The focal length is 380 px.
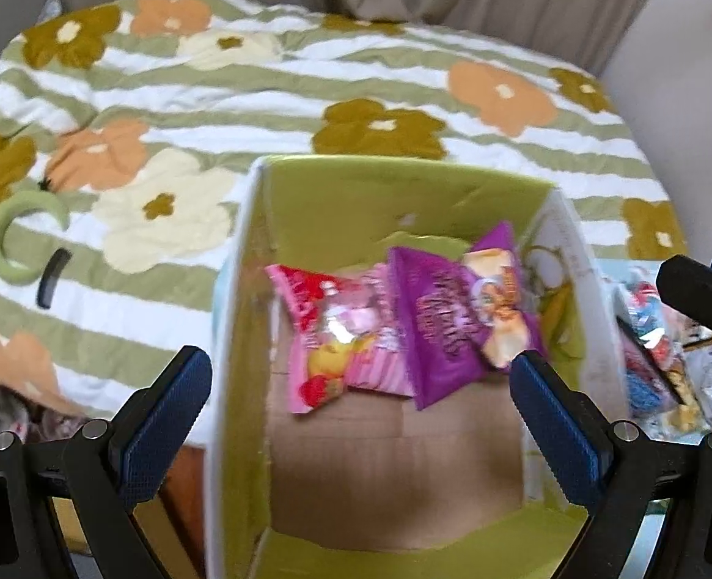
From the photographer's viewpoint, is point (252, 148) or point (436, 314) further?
point (252, 148)

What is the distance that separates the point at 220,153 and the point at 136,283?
0.981 ft

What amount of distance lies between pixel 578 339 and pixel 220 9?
3.836 ft

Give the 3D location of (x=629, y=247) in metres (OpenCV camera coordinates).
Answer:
(0.607, -0.075, 0.672)

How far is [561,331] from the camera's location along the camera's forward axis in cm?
27.9

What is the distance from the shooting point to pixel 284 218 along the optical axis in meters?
0.293

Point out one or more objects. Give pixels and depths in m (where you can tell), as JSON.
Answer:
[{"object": "green crescent ring", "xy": [18, 234]}, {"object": "purple snack bag", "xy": [448, 326], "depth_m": 0.280}, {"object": "pink snack bag", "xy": [338, 344], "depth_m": 0.256}, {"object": "flower-patterned striped quilt", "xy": [302, 75], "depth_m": 0.744}, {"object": "open cardboard box", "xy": [234, 362], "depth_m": 0.204}]

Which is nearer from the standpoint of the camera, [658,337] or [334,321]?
[334,321]

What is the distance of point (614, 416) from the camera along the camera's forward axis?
0.211 m

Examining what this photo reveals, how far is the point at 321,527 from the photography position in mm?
255

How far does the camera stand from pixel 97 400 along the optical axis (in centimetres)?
48.5

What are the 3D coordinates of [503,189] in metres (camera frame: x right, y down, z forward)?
(0.124, -0.082, 0.291)

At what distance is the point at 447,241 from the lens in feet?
1.126

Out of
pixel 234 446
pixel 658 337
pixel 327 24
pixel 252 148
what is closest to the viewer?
pixel 234 446

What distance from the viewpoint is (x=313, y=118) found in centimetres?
71.1

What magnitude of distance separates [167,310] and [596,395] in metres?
0.543

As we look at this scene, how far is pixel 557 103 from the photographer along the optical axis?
816 mm

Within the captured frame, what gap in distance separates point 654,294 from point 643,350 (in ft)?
0.351
